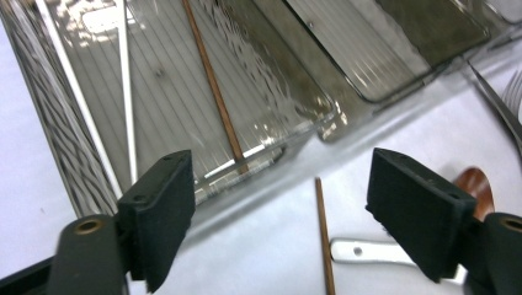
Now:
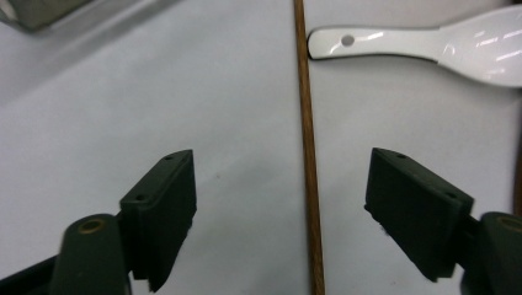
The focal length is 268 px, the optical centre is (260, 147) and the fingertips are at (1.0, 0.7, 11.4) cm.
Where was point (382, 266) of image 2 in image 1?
out of view
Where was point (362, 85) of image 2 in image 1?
[369, 281]
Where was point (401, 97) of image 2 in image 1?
[397, 290]
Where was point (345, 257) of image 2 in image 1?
out of view
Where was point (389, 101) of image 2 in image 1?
[389, 293]
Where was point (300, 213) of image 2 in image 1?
out of view
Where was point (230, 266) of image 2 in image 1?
out of view
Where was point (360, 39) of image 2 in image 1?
[366, 251]
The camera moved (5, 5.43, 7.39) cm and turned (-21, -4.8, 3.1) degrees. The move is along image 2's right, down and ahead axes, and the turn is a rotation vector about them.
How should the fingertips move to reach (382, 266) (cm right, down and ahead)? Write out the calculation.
Same point in image 1: out of view, so can't triangulate
Estimated depth ≈ 14.7 cm
Right of the camera = (x - centre x) · depth / focal length = (382 - 260) · 14.7 / 268 = 6.7 cm
Down from the camera = (y - centre y) · depth / focal length = (266 - 147) · 14.7 / 268 = 6.5 cm
Offset = (right, down, depth) - fingertips = (6.7, 6.5, 14.7) - (1.0, 0.7, 11.4) = (5.7, 5.8, 3.3) cm
Would the fingertips close on that exact spot? no
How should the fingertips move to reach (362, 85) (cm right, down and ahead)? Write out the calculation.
Same point in image 1: (369, 281)
Lens distortion: small
Corrected for the turn = (369, 281) rotated by (21, 4.8, -3.1) degrees = (388, 170)
Parallax in y = 170 - 85 = 85 px
Pixels from centre = 170 - 147 = 23 px
Depth = (focal length · move down - pixels from centre · move ahead) / parallax = (268 · 5.43 - 23 · 7.39) / 85 = (1455.24 - 169.97) / 85 = 1285.27 / 85 = 15.1 cm
Right of the camera = (x - centre x) · depth / focal length = (362 - 260) · 15.1 / 268 = 5.7 cm
Down from the camera = (y - centre y) · depth / focal length = (85 - 147) · 15.1 / 268 = -3.5 cm
Offset = (right, down, depth) - fingertips = (5.7, -3.5, 15.1) - (1.0, 0.7, 11.4) = (4.7, -4.2, 3.7) cm
Would the fingertips close on that exact spot? no
